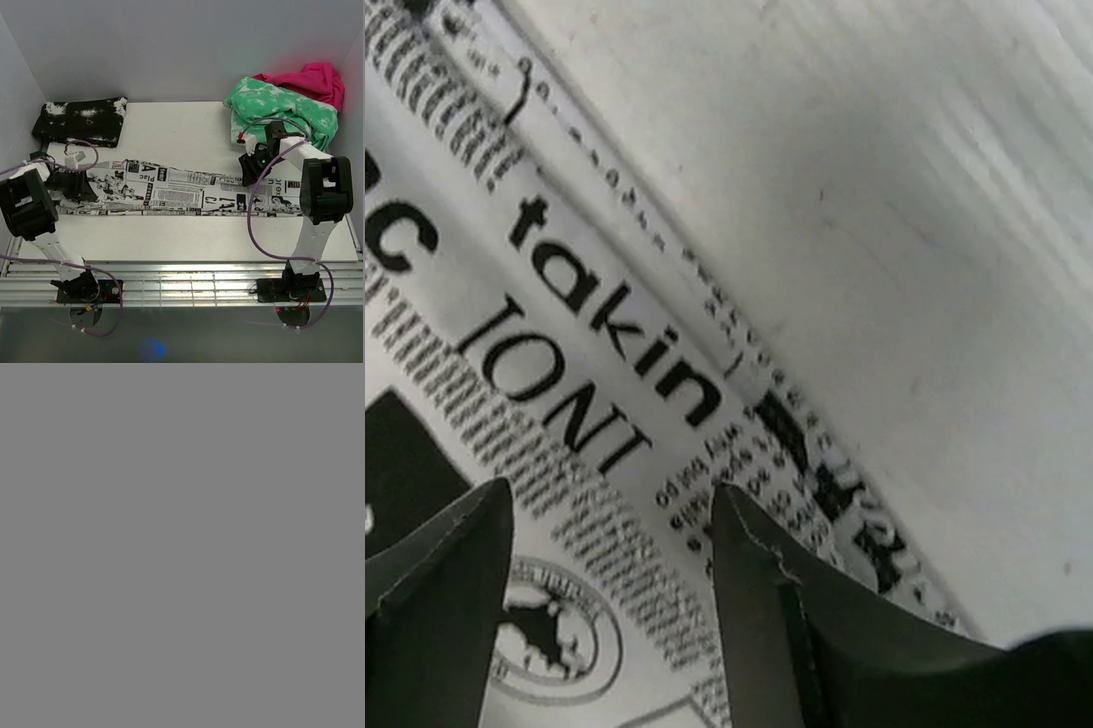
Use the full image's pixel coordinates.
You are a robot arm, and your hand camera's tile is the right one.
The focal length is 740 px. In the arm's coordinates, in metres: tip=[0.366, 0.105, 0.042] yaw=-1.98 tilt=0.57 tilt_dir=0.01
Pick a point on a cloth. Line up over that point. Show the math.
Cloth: pixel (416, 332)
Going straight down, the gripper lands at: (644, 447)
Offset right in the image ~ -0.057 m
Offset up in the image ~ 0.023 m
Image right, in the arm's axes = (cos(yaw), sin(yaw)) = (cos(-1.98), sin(-1.98)) = (-0.398, -0.917)
Image up, in the arm's axes = (-sin(yaw), cos(yaw)) = (0.917, -0.398)
Move = offset right * image right + offset up * image up = -0.057 * (-0.398, -0.917) + 0.023 * (0.917, -0.398) = (0.044, 0.043) m
New position = tip + move = (0.366, 0.105) + (0.044, 0.043) = (0.410, 0.148) m
Distance to move = sqrt(0.044**2 + 0.043**2) = 0.062 m
Already lined up (within 0.02 m)? 0.062 >= 0.02, so no
